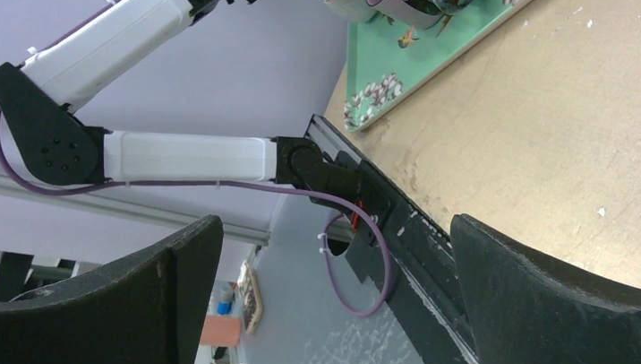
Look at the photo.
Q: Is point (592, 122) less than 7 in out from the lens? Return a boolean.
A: False
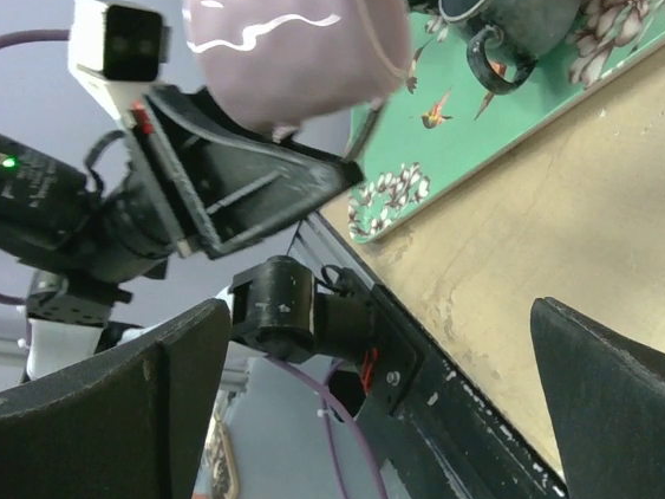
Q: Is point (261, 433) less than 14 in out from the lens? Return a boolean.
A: False
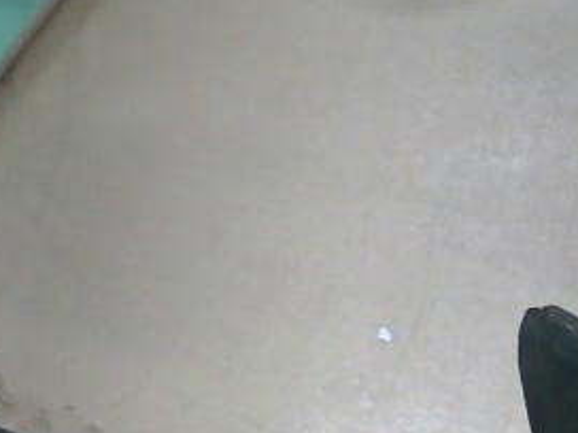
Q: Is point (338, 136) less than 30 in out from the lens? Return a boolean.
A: True
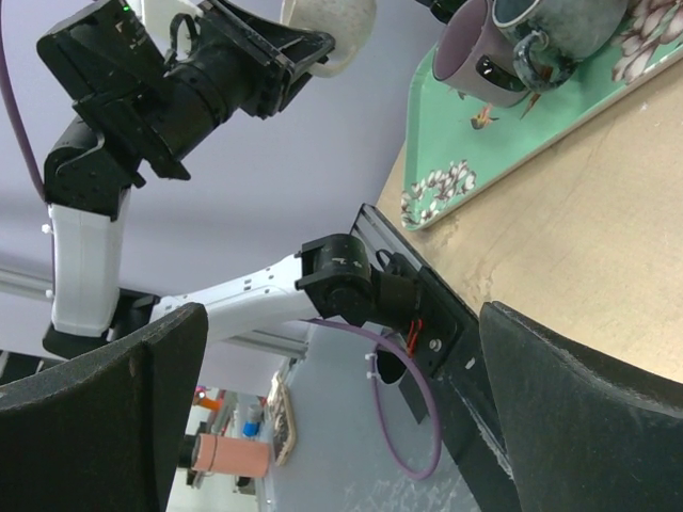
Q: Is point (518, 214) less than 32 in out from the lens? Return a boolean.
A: True
